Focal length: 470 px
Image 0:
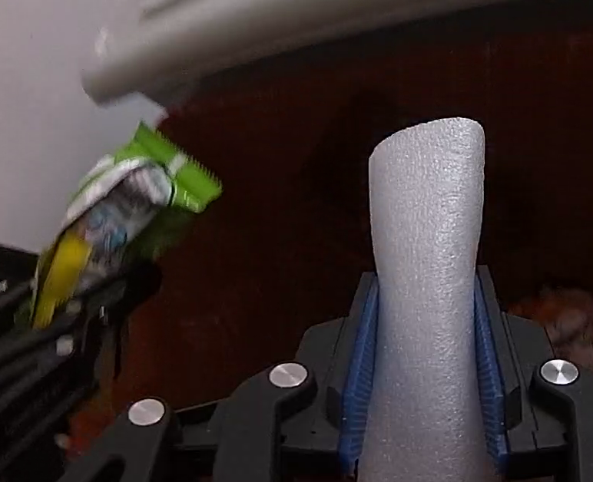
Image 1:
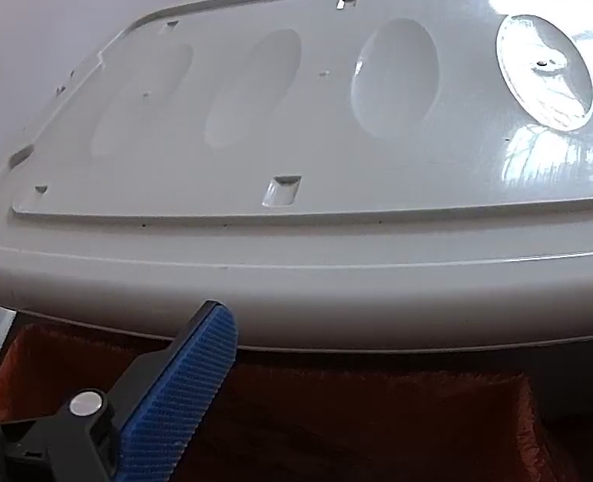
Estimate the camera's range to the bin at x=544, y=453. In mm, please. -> 191 mm.
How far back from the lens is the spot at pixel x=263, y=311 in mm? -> 227 mm.
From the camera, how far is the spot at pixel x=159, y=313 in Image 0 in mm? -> 331 mm.
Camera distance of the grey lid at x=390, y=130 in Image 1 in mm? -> 298 mm.
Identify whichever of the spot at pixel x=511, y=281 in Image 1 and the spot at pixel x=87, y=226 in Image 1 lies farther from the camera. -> The spot at pixel x=87, y=226 in Image 1.
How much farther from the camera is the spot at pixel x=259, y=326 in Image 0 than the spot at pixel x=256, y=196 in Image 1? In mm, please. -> 120 mm.
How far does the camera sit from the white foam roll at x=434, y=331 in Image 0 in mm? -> 102 mm.
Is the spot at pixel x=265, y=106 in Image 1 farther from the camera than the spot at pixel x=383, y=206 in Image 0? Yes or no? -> Yes.
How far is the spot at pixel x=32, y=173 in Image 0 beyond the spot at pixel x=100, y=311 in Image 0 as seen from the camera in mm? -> 406 mm.
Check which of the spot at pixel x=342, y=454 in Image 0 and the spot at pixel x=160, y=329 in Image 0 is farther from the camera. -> The spot at pixel x=160, y=329 in Image 0.
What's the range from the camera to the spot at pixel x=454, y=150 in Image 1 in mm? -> 270 mm.
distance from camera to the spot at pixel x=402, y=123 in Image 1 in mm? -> 300 mm.
